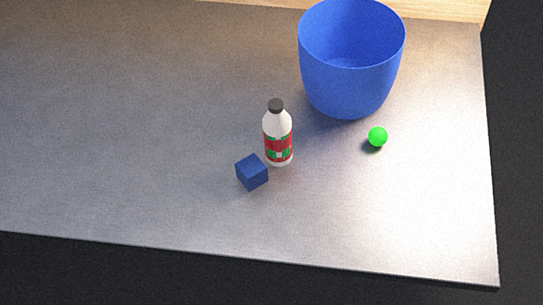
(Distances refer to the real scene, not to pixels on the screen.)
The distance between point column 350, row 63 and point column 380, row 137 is 10 inches.
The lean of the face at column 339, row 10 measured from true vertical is 1°.
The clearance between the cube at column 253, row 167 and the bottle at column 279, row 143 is 1 inch.
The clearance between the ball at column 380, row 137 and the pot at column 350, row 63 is 2 inches.
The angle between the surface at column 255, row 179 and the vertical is 1°.
